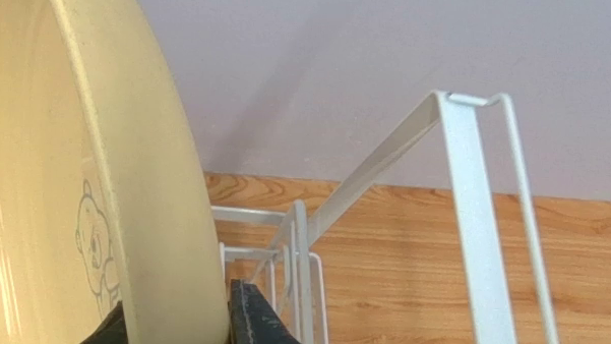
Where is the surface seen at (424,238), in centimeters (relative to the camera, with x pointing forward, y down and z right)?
(53.3, 5.3, 9.0)

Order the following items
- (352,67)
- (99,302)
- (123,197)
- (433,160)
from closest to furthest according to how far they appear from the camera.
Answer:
1. (123,197)
2. (99,302)
3. (352,67)
4. (433,160)

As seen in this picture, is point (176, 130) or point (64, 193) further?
point (64, 193)

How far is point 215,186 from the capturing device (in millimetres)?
501

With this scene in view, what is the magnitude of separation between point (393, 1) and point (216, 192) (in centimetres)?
20.2

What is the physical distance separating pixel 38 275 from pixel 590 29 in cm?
33.1

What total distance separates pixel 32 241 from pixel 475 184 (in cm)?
16.0

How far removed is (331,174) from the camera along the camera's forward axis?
525mm

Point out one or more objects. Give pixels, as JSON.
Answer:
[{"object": "cream-yellow plate", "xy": [54, 166]}]

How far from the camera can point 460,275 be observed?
1.724 feet

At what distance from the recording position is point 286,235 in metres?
0.378

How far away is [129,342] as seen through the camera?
3.59 inches

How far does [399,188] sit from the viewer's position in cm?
54.9

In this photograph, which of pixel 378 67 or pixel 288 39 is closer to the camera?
pixel 288 39

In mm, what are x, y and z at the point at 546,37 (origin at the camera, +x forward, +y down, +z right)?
(407, -75, 133)

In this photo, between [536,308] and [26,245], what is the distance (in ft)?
1.356

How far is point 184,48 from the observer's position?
380 millimetres

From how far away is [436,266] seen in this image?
524 millimetres
